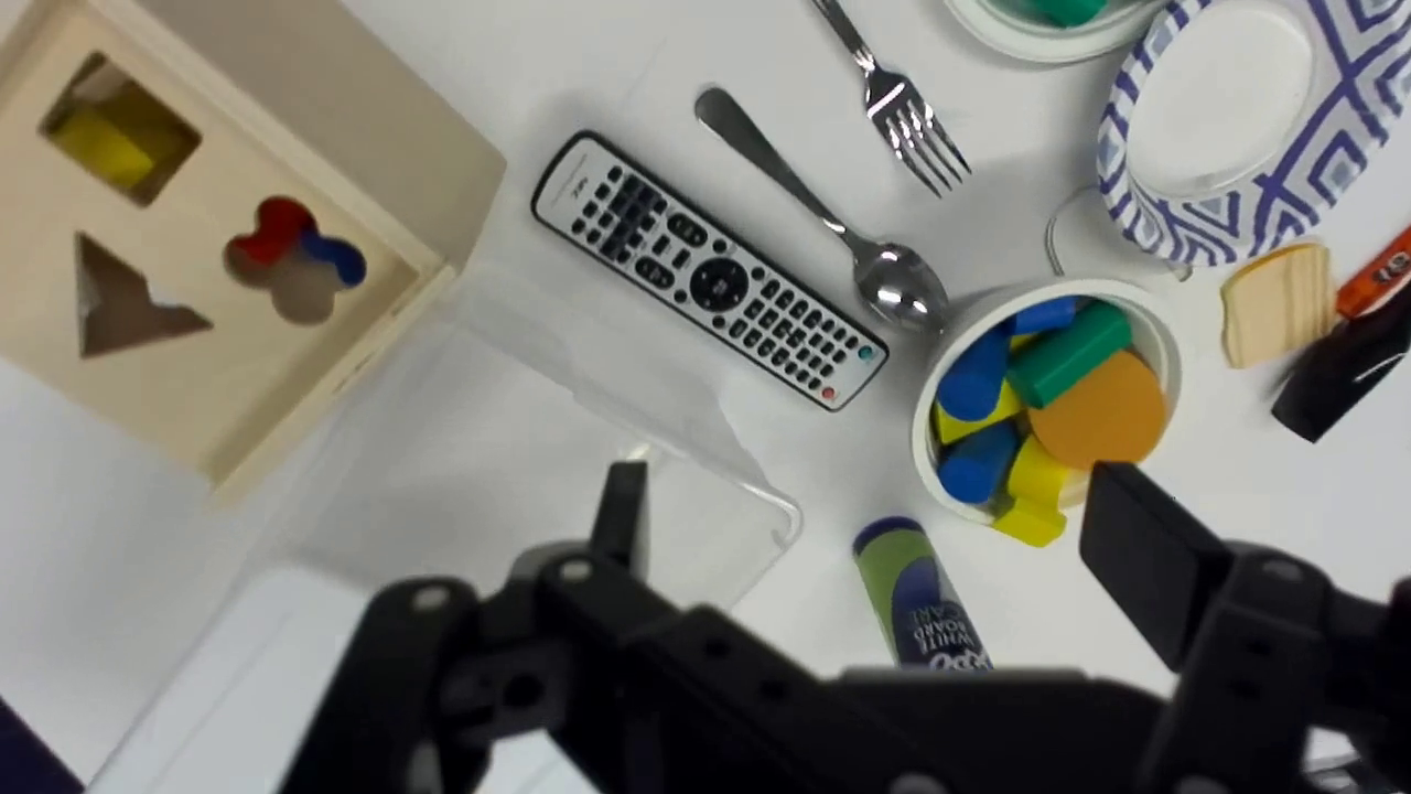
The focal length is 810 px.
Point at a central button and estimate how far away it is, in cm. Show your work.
Pixel: (718, 279)
Opposite edges: (690, 285), (749, 285)
Size in the image = 749 - 690 = 59 px
Real size ≈ 3.1 cm
Depth = focal length * real size / size in the image = 810 * 3.1 / 59 = 42.6 cm
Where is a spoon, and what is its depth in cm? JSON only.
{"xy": [894, 277], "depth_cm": 43.7}
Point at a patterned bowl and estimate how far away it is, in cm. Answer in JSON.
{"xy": [1217, 218], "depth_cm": 44.1}
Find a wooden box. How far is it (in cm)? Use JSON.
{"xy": [193, 108], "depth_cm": 23.7}
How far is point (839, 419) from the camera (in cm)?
49.5
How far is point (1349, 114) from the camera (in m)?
0.422
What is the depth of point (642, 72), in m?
0.382
